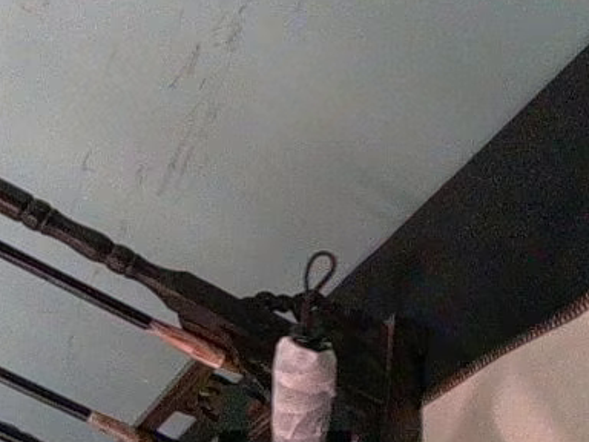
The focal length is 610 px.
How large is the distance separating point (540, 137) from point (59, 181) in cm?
34.8

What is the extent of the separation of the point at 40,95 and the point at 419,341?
302mm

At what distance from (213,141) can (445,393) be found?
22.6cm

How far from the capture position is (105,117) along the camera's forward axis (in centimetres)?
41.8

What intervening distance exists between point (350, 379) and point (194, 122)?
210 millimetres

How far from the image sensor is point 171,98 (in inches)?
15.73

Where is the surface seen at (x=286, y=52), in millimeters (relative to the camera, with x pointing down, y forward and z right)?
(-101, 364, -5)

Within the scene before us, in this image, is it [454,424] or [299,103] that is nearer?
[454,424]

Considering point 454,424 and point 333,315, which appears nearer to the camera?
point 454,424

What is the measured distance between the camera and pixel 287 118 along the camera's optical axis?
396 millimetres

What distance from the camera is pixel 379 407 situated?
0.29m

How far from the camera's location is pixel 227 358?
10.94 inches

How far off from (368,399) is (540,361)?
3.21 inches

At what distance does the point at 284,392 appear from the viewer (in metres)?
0.14

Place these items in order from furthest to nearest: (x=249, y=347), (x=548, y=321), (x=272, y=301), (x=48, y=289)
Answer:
(x=48, y=289) → (x=272, y=301) → (x=249, y=347) → (x=548, y=321)

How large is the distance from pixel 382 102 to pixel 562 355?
0.20 metres

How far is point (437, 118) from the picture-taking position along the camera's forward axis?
0.38 metres

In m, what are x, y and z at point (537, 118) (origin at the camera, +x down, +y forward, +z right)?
(-0.055, 0.335, 0.131)

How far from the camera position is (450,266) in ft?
1.13

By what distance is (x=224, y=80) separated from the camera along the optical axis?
0.38 meters

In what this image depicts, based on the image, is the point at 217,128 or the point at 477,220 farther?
the point at 217,128

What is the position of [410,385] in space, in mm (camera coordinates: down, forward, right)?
(82, 306, 57)

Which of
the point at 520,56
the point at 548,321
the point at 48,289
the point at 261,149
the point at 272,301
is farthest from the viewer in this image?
the point at 48,289
